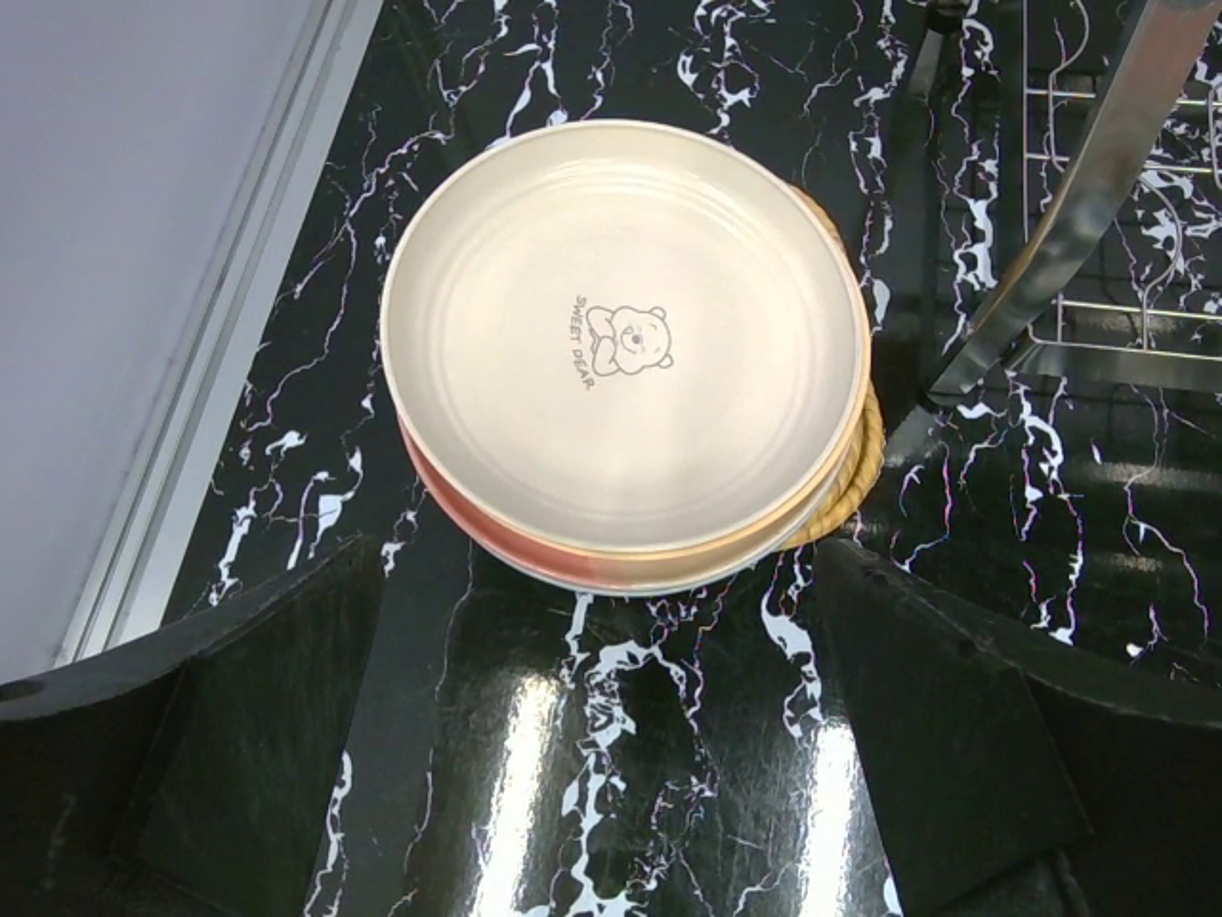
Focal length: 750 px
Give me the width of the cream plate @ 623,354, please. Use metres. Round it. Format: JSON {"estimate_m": 0.20}
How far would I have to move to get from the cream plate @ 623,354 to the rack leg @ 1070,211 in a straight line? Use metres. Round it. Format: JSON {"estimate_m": 0.17}
